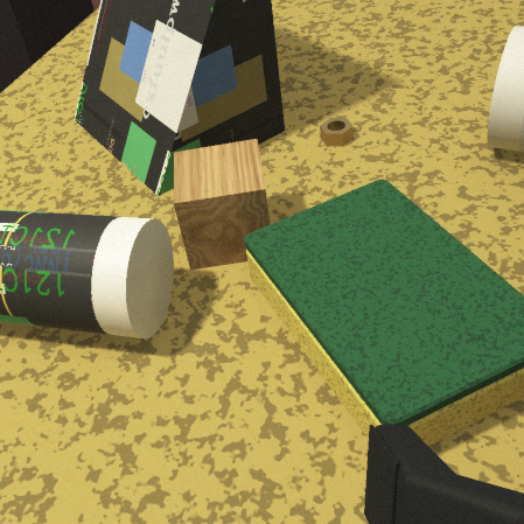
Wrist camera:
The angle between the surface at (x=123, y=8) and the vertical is 32 degrees.
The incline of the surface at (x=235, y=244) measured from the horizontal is 90 degrees.
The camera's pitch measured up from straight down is 47 degrees.
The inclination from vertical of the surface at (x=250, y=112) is 0 degrees.
